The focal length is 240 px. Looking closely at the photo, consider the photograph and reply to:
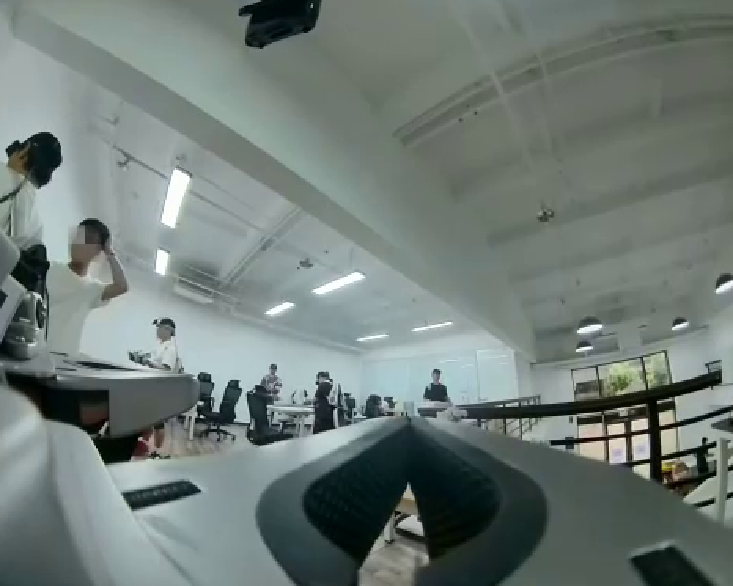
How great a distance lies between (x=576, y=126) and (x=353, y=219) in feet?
8.693

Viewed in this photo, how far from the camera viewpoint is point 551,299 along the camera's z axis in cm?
512.8

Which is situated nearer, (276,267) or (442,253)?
(442,253)

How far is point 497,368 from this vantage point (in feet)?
16.488

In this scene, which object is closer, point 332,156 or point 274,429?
point 332,156

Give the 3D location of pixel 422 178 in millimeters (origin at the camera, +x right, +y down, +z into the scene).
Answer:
(560, -1221, 2333)

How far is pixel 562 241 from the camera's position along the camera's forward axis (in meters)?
3.343

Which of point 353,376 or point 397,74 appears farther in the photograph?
point 353,376

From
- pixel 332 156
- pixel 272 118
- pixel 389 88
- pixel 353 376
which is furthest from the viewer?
pixel 353 376

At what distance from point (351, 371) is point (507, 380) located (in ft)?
16.819

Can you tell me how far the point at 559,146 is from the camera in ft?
6.371

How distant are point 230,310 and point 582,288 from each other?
29.431 ft

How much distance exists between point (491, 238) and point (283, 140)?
359.1 cm

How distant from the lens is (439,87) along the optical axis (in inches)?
62.55

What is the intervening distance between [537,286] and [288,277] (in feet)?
19.584

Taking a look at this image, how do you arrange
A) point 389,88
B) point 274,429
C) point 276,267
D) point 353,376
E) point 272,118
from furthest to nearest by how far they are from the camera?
point 353,376 → point 276,267 → point 274,429 → point 389,88 → point 272,118

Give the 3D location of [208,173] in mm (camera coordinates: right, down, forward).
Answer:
(-2066, -1506, 2696)

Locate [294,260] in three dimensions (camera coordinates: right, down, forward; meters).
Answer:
(-1.501, -0.686, 4.985)

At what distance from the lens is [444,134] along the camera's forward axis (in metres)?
2.131

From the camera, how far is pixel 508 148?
215.3 centimetres

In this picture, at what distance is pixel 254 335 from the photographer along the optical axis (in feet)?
21.453

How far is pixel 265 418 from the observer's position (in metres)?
2.981

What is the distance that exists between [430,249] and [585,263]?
4.193 m
